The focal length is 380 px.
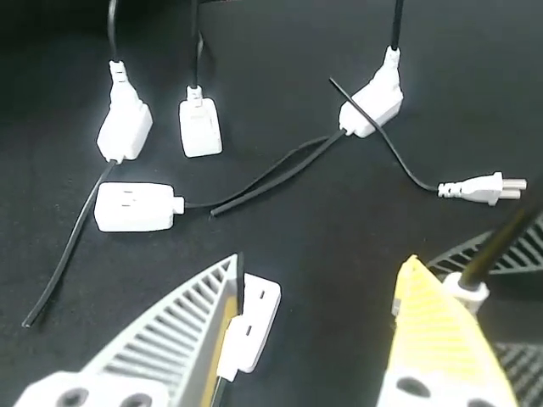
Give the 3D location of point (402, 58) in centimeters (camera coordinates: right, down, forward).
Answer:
(13.4, -13.5, 37.3)

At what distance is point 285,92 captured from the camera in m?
0.35

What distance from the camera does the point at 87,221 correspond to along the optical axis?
27.4 centimetres

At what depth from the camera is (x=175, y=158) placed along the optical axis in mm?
306

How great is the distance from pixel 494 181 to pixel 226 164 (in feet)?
0.63

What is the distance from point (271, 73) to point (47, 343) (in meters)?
0.28

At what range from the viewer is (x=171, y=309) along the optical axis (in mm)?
98

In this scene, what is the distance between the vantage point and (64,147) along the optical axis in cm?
31.3

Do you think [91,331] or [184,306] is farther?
[91,331]

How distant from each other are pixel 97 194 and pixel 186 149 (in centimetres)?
7.3

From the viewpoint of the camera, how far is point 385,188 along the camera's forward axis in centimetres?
28.8

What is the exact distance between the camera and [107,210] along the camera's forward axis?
251 millimetres

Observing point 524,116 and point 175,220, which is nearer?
point 175,220

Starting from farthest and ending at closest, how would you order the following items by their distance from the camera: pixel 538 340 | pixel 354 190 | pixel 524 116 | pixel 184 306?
1. pixel 524 116
2. pixel 354 190
3. pixel 538 340
4. pixel 184 306

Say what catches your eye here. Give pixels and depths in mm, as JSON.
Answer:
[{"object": "outlet socket", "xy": [249, 326], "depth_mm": 216}]

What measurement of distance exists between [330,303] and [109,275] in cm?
14.3

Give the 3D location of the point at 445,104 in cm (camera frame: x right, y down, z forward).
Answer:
(15.9, -8.3, 33.8)

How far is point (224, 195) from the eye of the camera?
287 millimetres
